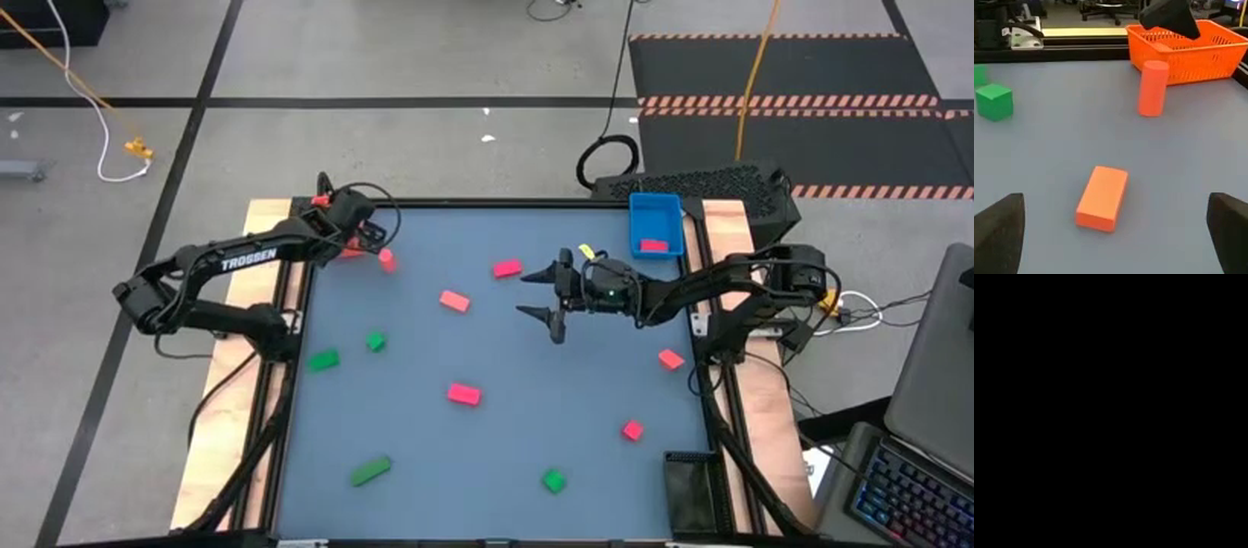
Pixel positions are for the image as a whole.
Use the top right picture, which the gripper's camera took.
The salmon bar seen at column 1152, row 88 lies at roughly 40.7 cm from the camera.
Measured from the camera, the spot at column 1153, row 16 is 38.0 cm away.
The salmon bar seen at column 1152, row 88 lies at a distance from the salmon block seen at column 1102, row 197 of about 17.4 cm.
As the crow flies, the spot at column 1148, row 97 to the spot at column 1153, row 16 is 8.8 cm.
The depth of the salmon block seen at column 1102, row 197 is 27.6 cm.
